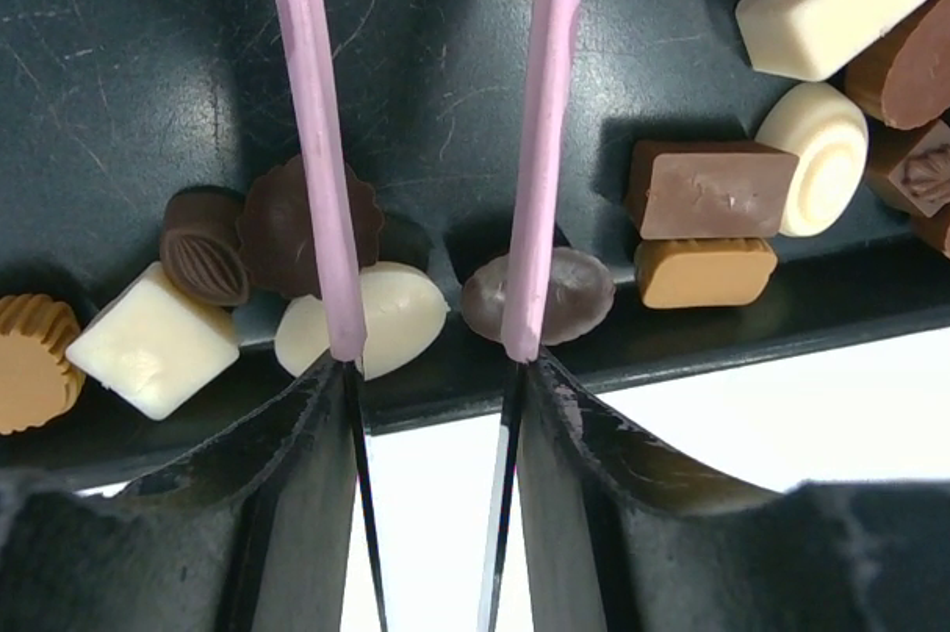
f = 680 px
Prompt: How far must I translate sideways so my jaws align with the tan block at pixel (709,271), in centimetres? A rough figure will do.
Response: right: 7cm

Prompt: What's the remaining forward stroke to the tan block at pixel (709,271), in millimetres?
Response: 20mm

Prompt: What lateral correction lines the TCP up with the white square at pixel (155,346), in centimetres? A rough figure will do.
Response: left: 6cm

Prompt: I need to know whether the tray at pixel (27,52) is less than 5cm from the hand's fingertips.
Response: no

